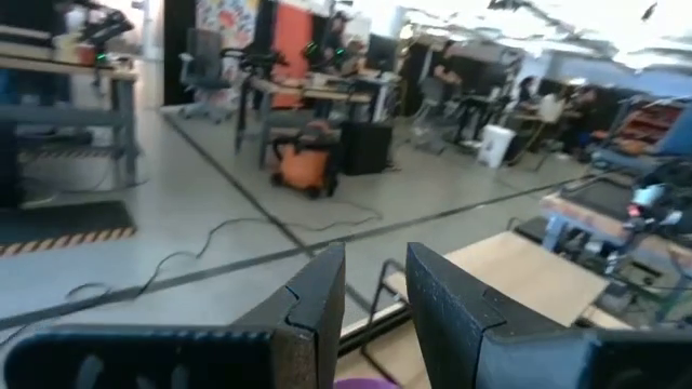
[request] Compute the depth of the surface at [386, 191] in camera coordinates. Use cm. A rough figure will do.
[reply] Close to 389 centimeters.
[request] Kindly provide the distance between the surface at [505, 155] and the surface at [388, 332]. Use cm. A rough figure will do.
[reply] Around 581 centimeters, point to point.
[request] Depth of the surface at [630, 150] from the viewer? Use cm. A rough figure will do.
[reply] The camera is 275 centimeters from the surface at [630, 150].
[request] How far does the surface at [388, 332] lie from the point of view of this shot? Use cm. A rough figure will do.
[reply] It's roughly 61 centimeters from the lens.
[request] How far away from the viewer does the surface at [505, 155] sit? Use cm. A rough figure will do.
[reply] That's 576 centimeters.
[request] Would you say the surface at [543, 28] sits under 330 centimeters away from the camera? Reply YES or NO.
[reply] NO
